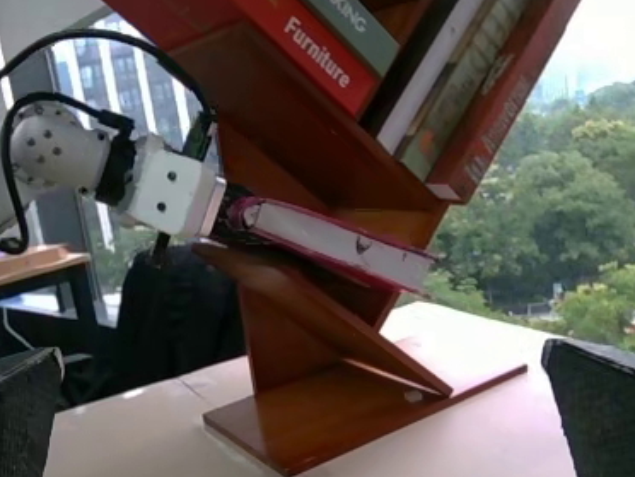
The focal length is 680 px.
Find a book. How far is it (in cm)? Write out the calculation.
Location: (456, 176)
Edge pixels: (491, 74), (528, 95)
Apparent size = √((528 - 491)² + (95 - 74)²) = 43 px
Physical size ≈ 3.2 cm
Distance from the camera = focal length · physical size / apparent size = 680 · 3.2 / 43 = 50.6 cm
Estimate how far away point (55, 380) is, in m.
0.100
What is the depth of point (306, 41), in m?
0.451
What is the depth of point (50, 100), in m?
0.435
